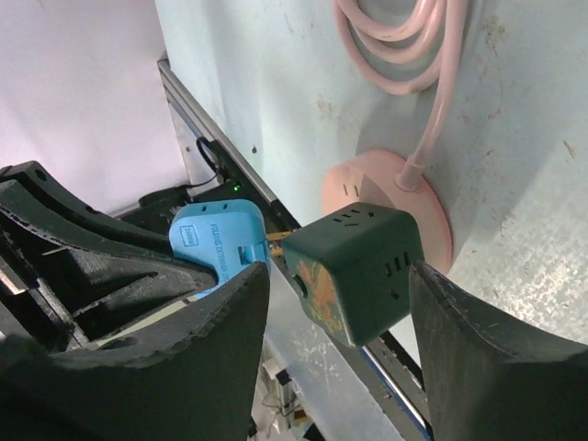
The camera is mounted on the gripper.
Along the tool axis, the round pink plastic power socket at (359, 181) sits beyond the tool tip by 89 millimeters.
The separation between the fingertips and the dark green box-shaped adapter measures 39 millimeters.
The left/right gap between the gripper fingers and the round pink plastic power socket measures 13 millimeters to the right.
